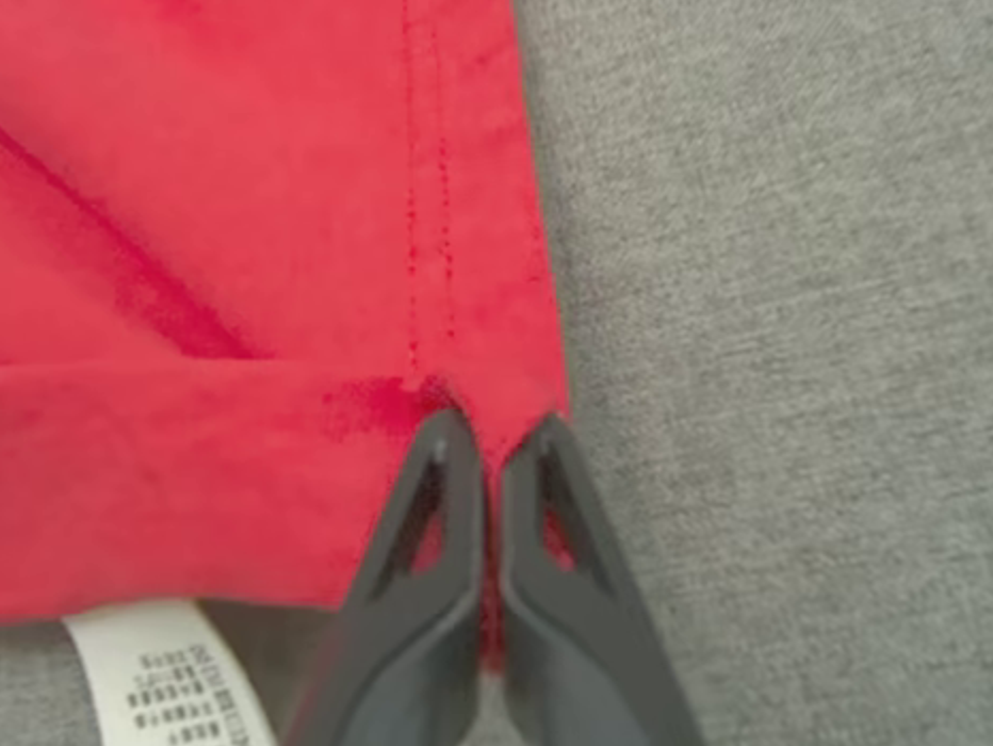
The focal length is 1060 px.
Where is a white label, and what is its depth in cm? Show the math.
Location: (184, 727)
Edges: (98, 731), (251, 692)
Size in the image = sqrt((251 - 98)^2 + (731 - 692)^2) = 158 px
Real size ≈ 2.1 cm
Depth = focal length * real size / size in the image = 1060 * 2.1 / 158 = 14.1 cm
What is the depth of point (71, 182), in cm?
17.7
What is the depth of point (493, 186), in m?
0.146
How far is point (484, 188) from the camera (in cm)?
14.6
